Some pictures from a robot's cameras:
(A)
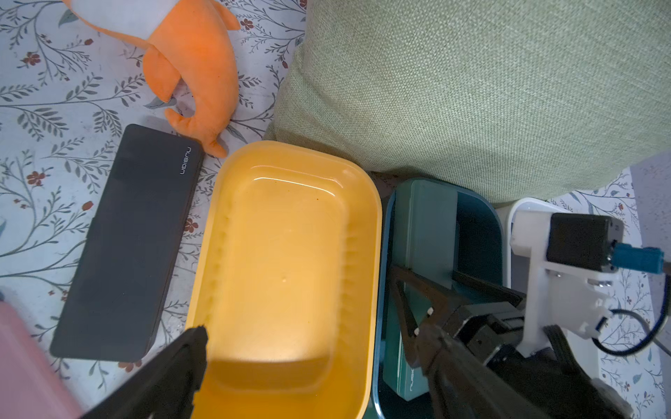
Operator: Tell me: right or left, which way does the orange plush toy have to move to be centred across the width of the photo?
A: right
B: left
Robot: A
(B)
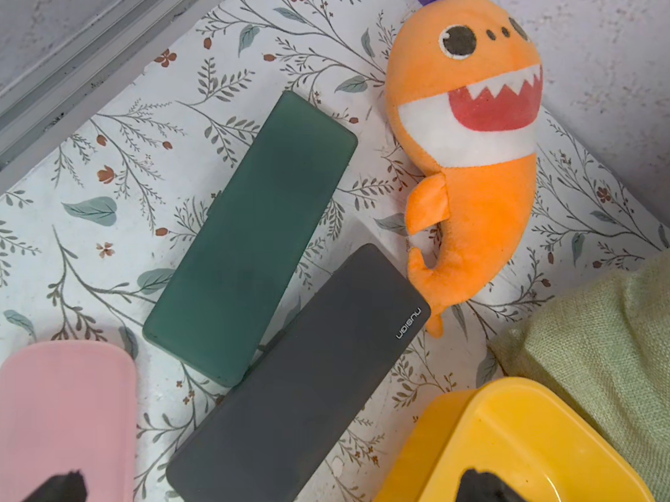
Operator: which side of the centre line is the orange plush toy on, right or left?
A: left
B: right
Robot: B
